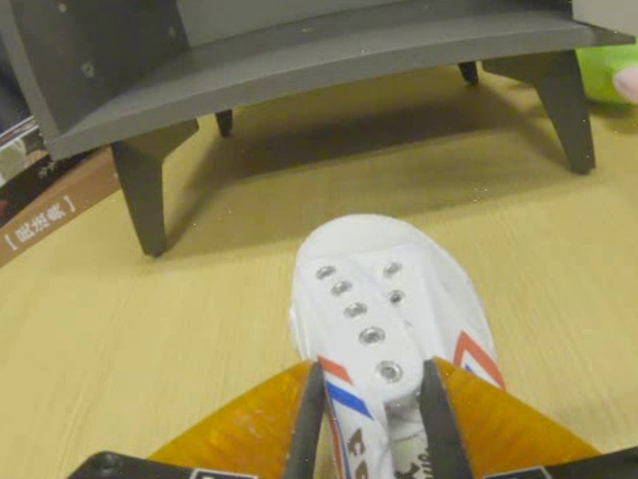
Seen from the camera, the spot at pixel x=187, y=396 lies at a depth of 21 cm.
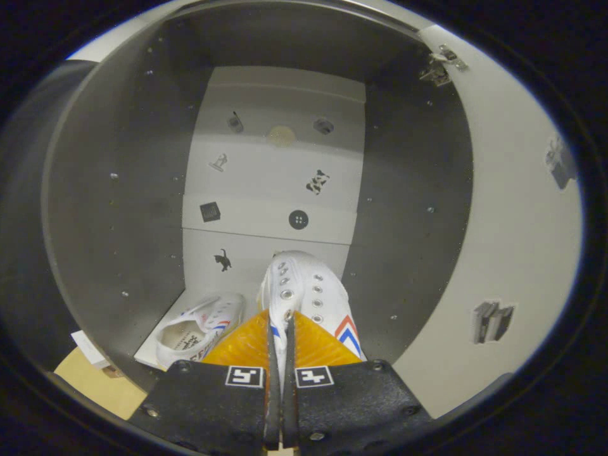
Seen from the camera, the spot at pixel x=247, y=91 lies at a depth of 32 cm.
